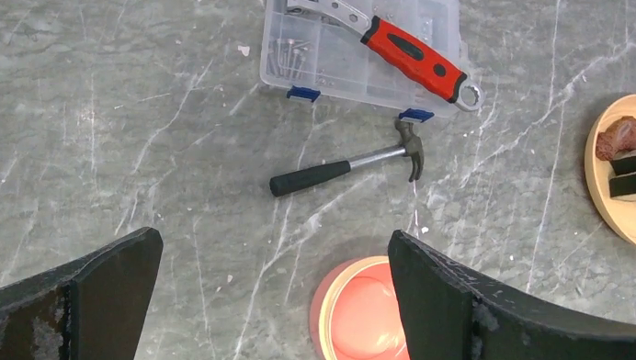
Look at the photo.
Ranking point <528, 142> and the lunch box seen at <365, 325> by depth, the farther comes out as point <528, 142>.
By my estimate, point <210, 66> is 38.0 centimetres from the camera.
Seen from the camera, point <190, 343> lies at a depth of 32.9 centimetres.
The distance separating point <210, 66> and point <627, 185> is roughly 48.9 centimetres.
Comparing point <461, 191> with point <421, 292>, the nearer to the camera is point <421, 292>.
